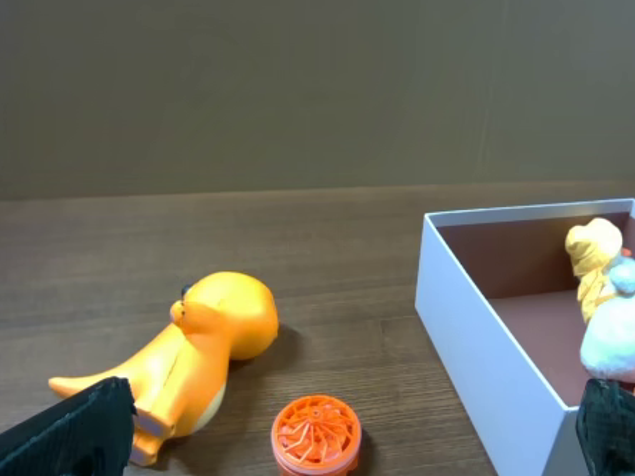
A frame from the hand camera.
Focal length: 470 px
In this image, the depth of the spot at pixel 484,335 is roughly 26.0 centimetres.
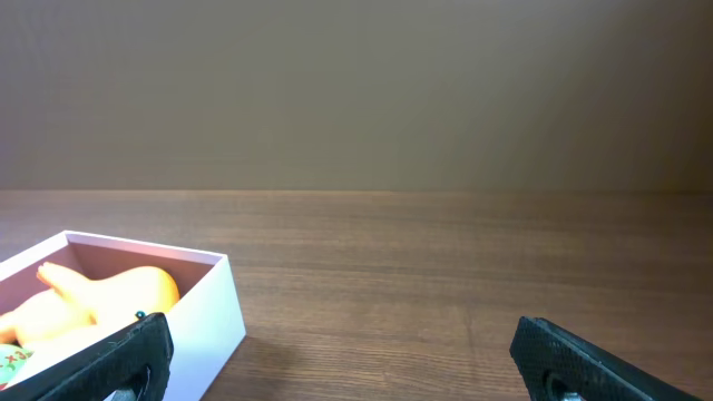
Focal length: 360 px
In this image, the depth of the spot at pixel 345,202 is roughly 60.0 centimetres.
